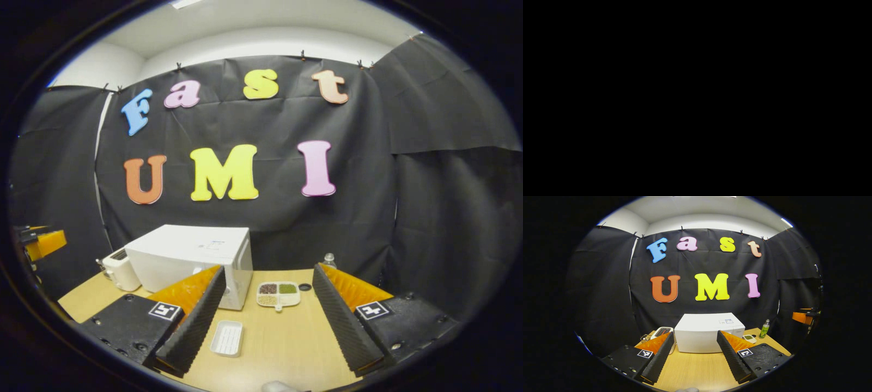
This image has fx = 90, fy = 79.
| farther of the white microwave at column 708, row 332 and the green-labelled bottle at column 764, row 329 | The green-labelled bottle. |
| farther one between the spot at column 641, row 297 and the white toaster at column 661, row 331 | The spot at column 641, row 297. |
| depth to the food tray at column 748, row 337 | 0.57 meters. |
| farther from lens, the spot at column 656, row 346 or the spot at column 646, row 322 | The spot at column 646, row 322. |
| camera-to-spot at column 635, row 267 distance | 0.77 meters. |
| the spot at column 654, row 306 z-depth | 0.83 meters. |
